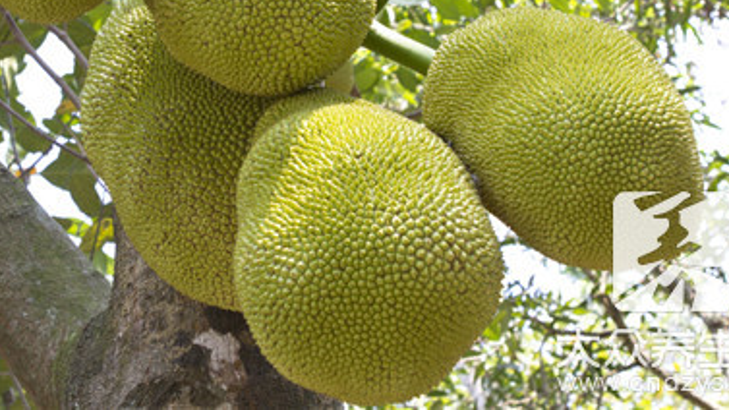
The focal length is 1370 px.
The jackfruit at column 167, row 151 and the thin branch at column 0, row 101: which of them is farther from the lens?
thin branch

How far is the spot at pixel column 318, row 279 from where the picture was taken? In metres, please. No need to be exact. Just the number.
1.2

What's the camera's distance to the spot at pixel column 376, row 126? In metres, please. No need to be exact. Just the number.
1.3

